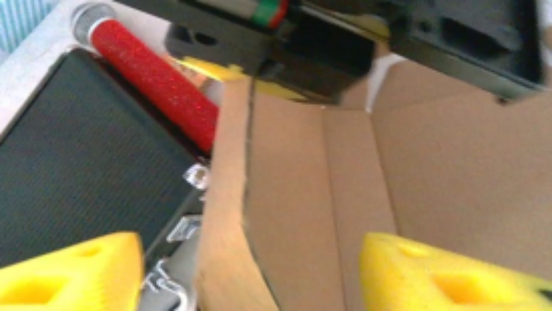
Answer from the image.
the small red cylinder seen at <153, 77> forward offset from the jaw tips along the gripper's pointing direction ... 27 cm
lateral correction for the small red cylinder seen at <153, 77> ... left
